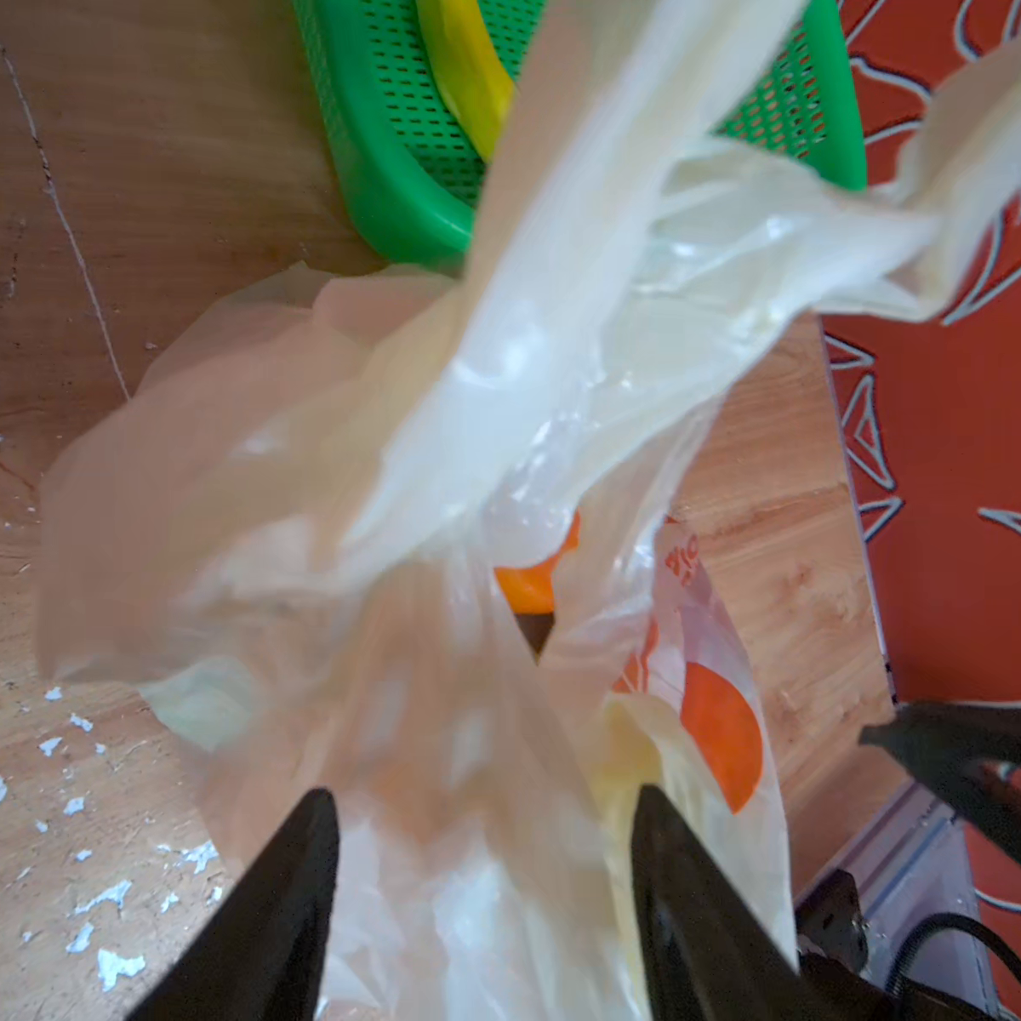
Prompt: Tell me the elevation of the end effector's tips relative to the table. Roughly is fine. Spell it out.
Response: Eighteen centimetres

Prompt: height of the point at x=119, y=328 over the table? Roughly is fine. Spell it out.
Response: Zero centimetres

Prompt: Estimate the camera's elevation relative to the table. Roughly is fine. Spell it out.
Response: Twenty-seven centimetres

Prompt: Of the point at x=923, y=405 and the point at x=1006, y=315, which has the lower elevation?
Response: The point at x=923, y=405

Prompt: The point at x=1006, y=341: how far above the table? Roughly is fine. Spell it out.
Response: Ten centimetres

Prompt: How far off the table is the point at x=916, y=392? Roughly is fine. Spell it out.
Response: Three centimetres

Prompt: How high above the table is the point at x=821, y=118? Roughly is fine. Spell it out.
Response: Eight centimetres

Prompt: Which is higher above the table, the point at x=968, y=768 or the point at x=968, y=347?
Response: The point at x=968, y=768

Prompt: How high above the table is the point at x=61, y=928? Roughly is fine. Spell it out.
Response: Zero centimetres

